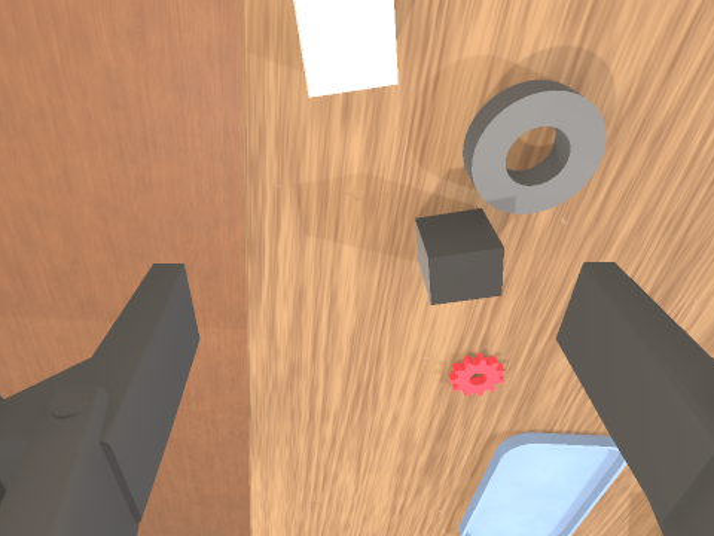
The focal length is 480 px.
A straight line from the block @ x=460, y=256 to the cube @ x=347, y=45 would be 11.9 centimeters long.
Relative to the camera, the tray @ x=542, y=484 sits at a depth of 46.5 centimeters.
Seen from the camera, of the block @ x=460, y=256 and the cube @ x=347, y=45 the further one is the block.
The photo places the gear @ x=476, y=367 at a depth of 35.9 centimeters.
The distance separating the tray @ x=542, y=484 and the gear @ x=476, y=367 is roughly 18.8 centimeters.
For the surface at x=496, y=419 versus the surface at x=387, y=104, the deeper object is the surface at x=496, y=419.
